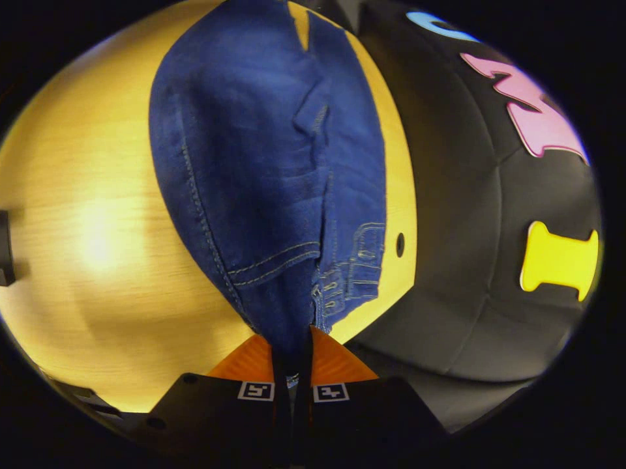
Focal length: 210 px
Prompt: Which has more distance from the camera: the spot at pixel (203, 251) or the spot at pixel (414, 215)?
Response: spot at pixel (414, 215)

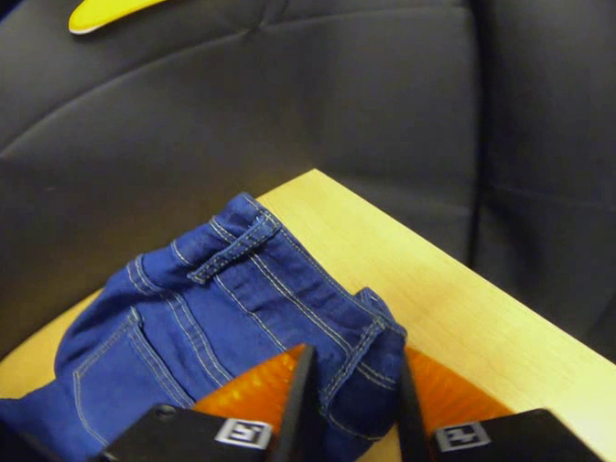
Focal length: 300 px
Prompt: Which has more distance from the camera: the spot at pixel (215, 48) or the spot at pixel (311, 369)?
Response: spot at pixel (215, 48)

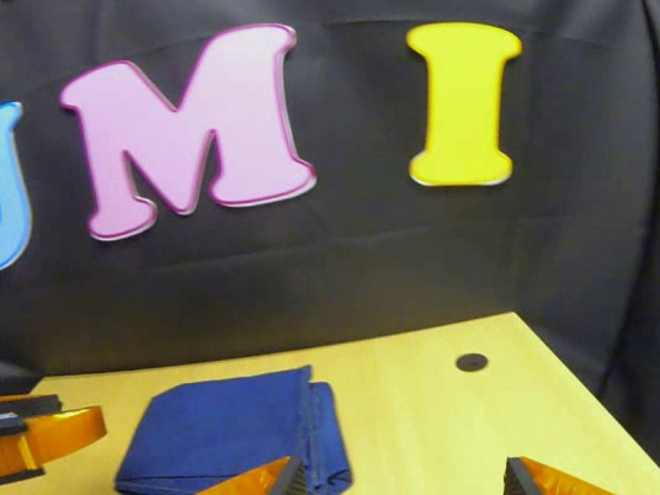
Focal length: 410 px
Prompt: Which has more distance from the camera: the spot at pixel (91, 259) or the spot at pixel (516, 47)?
Response: spot at pixel (91, 259)

